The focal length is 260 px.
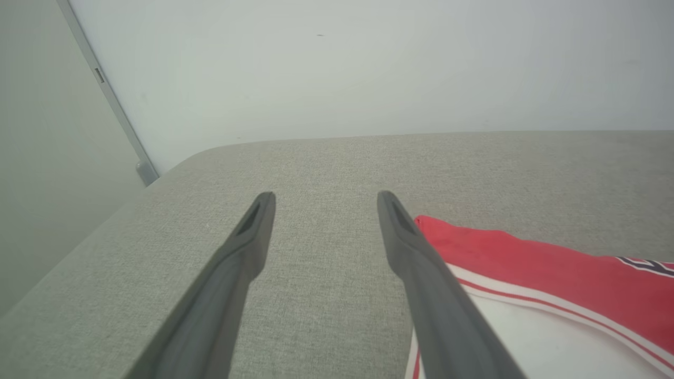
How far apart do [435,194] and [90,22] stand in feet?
3.034

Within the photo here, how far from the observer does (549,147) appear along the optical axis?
35.5cm

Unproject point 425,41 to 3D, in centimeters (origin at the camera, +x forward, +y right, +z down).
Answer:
(53.8, 18.9, -29.6)

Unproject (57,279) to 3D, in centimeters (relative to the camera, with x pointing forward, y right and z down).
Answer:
(26.6, -31.2, 11.0)

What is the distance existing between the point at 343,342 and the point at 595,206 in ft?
0.903

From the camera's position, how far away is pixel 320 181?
0.341 m

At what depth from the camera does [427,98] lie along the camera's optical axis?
1.974 feet

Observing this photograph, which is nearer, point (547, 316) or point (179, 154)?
point (547, 316)

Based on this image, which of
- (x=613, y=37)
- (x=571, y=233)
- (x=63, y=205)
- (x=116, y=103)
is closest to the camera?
(x=571, y=233)

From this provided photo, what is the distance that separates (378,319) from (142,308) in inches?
8.03

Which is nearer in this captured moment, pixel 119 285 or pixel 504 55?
pixel 119 285

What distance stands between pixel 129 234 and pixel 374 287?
0.307 m

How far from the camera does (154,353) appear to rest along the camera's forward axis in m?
0.051

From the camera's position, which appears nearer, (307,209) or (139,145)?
(307,209)

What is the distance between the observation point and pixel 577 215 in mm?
237

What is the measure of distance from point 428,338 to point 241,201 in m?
0.301

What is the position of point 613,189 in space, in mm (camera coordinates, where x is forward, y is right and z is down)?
(259, 296, 9)

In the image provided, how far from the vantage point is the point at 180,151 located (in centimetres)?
81.7

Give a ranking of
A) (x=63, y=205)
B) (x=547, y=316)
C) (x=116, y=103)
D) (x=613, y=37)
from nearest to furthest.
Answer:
1. (x=547, y=316)
2. (x=613, y=37)
3. (x=63, y=205)
4. (x=116, y=103)

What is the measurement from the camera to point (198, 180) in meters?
0.401

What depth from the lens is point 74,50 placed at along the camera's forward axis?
0.622 metres

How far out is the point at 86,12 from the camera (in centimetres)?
60.9

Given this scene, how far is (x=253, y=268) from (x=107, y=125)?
0.930m
